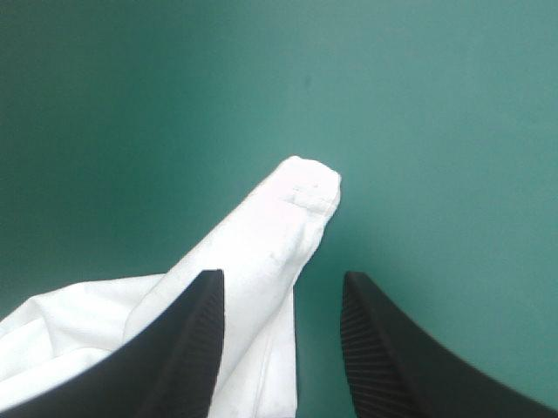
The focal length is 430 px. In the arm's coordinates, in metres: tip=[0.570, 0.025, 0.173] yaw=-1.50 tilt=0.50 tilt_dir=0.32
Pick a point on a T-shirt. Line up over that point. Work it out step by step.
T-shirt: pixel (279, 218)
Spot straight below the gripper: (303, 277)
Error right in the picture: about -0.011 m
Error up in the picture: about 0.029 m
Picture right, in the arm's axes = (cos(yaw), sin(yaw)) = (cos(-1.50), sin(-1.50)) = (0.071, -0.997)
Picture up, in the arm's axes = (-sin(yaw), cos(yaw)) = (0.997, 0.071)
Move = error right * picture right + error up * picture up = -0.011 * (0.071, -0.997) + 0.029 * (0.997, 0.071) = (0.028, 0.013) m
Target = tip + move = (0.570, 0.025) + (0.028, 0.013) = (0.598, 0.038) m
Length of the move = sqrt(0.028^2 + 0.013^2) = 0.031 m
Lined up before moving (within 0.02 m)? 0.031 >= 0.02, so no
